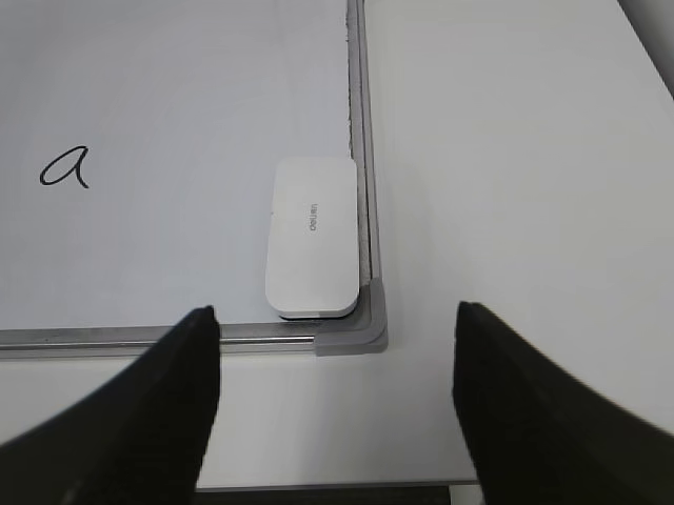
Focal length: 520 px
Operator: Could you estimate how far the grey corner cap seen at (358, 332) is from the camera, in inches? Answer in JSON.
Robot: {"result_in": 12.9}
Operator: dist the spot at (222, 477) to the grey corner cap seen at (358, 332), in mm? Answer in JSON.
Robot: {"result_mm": 114}
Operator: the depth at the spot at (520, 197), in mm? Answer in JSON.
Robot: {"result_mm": 397}
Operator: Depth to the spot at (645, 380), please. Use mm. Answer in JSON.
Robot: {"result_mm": 314}
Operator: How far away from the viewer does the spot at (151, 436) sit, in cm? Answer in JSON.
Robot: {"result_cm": 7.9}
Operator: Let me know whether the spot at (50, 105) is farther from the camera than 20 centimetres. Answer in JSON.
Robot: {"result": true}
